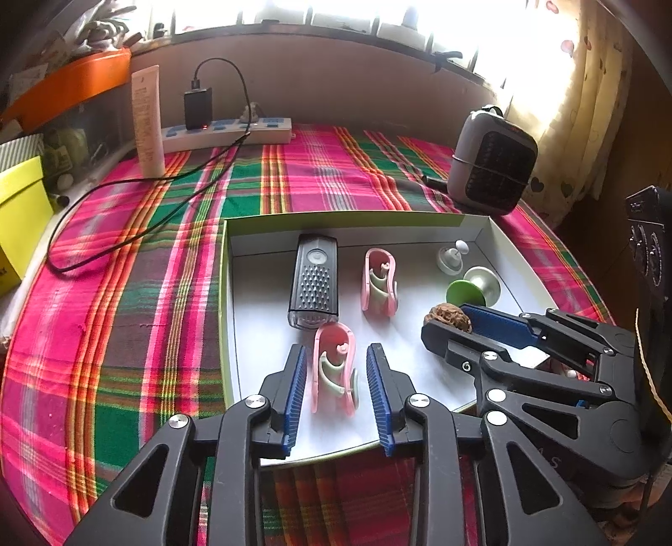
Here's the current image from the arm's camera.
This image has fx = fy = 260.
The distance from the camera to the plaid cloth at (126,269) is 157 millimeters.
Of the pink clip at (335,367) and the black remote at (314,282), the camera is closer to the pink clip.
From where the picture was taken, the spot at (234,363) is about 120 millimeters away.
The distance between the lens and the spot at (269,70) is 358 millimeters.
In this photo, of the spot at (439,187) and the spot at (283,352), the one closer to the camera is the spot at (283,352).
